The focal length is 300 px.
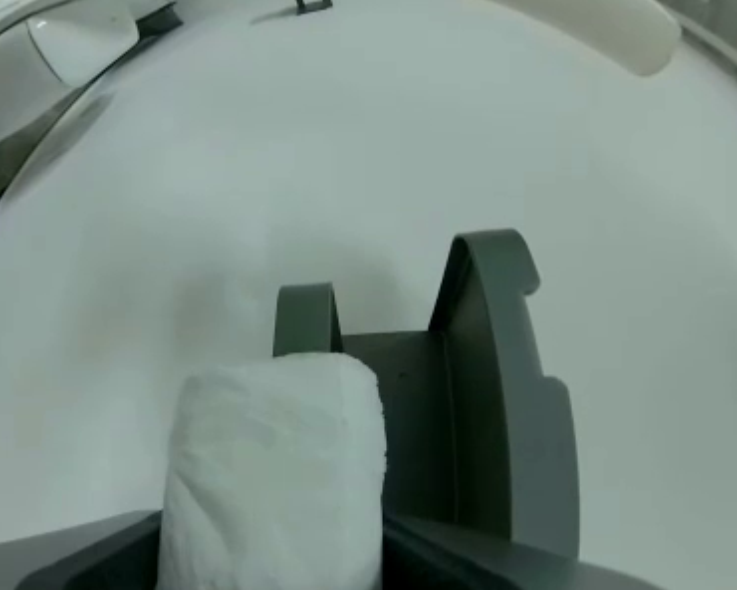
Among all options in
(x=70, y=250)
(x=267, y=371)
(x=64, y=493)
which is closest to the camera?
(x=267, y=371)

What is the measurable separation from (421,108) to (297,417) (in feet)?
1.154

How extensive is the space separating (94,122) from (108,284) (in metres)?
0.656

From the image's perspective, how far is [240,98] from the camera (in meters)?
0.397

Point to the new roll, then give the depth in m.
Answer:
(269, 539), 0.051 m

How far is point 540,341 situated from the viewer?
0.184m

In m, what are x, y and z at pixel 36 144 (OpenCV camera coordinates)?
(-1.075, -0.632, 0.622)

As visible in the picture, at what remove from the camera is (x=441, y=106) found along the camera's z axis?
1.063 ft

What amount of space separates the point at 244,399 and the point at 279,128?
0.349m

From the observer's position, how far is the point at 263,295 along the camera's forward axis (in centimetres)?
21.2

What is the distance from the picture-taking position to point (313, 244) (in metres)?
0.233

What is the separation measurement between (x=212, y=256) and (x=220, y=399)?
205 millimetres

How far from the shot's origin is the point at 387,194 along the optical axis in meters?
0.254

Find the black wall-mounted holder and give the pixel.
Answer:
[491,387]

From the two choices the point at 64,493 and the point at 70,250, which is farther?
the point at 70,250

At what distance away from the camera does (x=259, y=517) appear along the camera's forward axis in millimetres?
53

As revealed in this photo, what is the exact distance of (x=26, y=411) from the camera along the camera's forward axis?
0.542 feet

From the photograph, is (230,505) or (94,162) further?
(94,162)

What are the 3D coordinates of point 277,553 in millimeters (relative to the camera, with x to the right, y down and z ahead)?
(-16, 57, 49)
